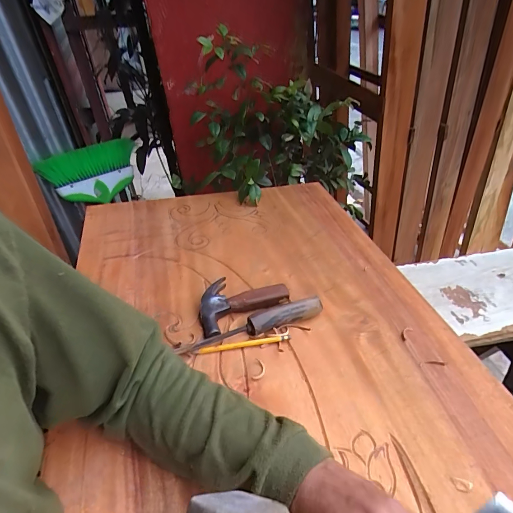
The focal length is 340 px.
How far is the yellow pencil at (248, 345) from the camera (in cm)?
51.6
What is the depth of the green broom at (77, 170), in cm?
120.5
